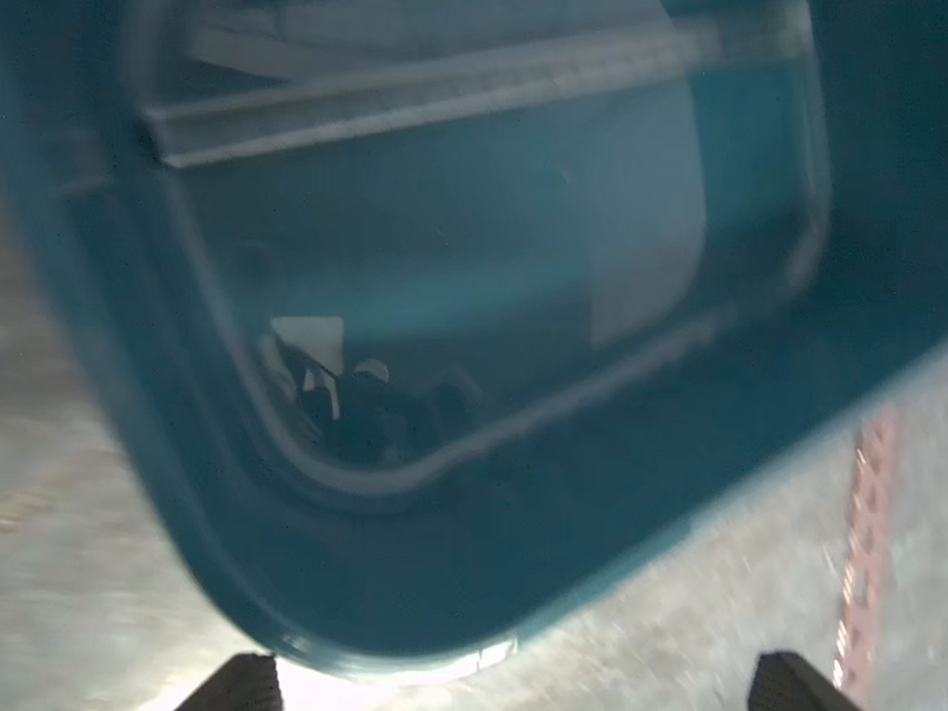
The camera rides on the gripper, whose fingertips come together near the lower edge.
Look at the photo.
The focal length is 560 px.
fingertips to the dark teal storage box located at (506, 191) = 0.1 cm right, 5.6 cm up and 10.8 cm forward.
